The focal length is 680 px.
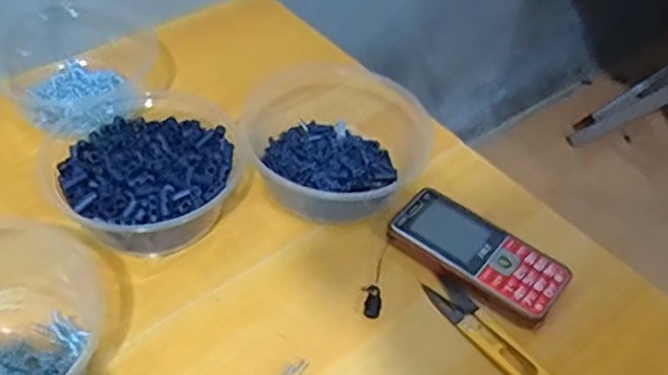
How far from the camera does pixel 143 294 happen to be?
0.465m

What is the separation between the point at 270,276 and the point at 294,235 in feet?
0.136

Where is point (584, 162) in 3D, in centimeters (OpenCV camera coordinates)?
(50.5, -5.1, 137.2)

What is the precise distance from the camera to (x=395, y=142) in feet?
1.887

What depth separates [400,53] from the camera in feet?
3.254

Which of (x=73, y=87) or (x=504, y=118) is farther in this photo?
(x=504, y=118)

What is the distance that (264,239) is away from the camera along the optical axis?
0.507 meters

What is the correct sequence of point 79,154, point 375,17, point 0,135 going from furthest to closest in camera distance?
1. point 375,17
2. point 0,135
3. point 79,154

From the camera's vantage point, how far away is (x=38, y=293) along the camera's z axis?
454mm

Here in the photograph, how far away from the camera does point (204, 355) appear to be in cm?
43.6

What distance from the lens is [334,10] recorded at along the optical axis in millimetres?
834

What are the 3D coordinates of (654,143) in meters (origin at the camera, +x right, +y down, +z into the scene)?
(0.651, -0.088, 1.377)

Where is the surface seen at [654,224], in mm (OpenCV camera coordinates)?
(597, 69, 1262)

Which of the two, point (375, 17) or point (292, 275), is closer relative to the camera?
point (292, 275)

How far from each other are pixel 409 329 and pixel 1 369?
0.836 feet

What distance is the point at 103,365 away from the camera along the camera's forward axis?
425 millimetres

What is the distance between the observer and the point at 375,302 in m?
0.468

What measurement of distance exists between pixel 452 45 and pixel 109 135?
722 millimetres

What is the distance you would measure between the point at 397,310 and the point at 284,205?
11.9 centimetres

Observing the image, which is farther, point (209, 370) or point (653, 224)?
point (653, 224)

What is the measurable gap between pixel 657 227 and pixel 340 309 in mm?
990

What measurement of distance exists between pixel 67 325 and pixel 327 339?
0.167 meters

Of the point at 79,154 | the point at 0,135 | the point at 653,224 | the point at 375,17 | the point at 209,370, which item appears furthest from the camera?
the point at 653,224
